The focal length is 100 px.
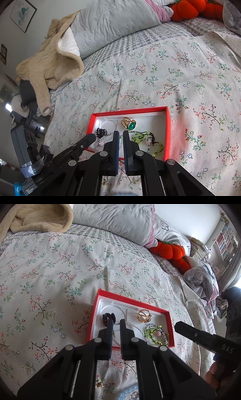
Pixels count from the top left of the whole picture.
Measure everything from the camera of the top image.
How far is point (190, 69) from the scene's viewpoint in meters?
0.239

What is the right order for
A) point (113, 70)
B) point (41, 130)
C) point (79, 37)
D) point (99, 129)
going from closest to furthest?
point (99, 129) < point (113, 70) < point (79, 37) < point (41, 130)

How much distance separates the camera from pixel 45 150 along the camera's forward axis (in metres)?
0.338

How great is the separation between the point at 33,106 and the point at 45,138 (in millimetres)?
901

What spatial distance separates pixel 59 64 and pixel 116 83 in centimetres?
70.5

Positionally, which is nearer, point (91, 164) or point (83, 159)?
point (91, 164)

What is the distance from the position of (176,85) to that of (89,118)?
0.939 ft

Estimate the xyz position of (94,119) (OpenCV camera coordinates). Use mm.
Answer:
(-65, 54, 243)

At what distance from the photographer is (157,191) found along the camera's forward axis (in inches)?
1.39

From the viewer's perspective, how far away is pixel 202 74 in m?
0.206

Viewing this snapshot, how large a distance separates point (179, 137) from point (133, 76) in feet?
0.801

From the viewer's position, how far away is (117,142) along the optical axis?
3.65 inches

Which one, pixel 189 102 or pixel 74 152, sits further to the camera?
pixel 189 102

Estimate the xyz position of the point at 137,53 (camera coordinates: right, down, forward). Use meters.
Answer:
(0.062, -0.166, 0.348)

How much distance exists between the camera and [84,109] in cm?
39.0

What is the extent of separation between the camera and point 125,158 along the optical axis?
7.2 centimetres

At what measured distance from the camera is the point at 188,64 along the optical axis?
246 millimetres
